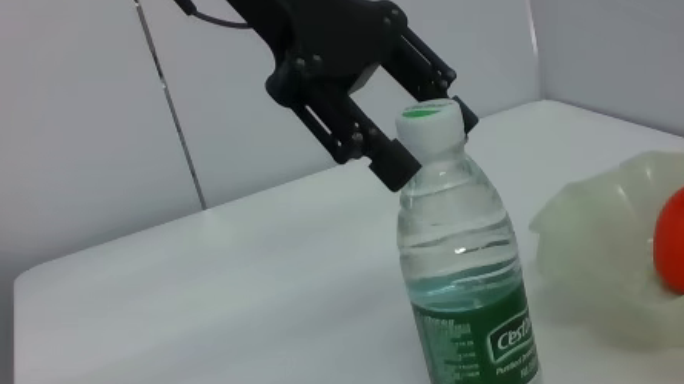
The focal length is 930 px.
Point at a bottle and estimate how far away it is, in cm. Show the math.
Position in the image: (457, 243)
Edge pixels: (406, 282), (519, 260)
Size in pixels = √((519 - 406)² + (282 - 260)²) = 115 px
Real size ≈ 5.8 cm
Distance = focal length × real size / size in pixels = 930 × 5.8 / 115 = 46.9 cm
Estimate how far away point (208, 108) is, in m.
0.95
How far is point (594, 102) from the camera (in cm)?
98.0
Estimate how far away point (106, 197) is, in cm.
93.8
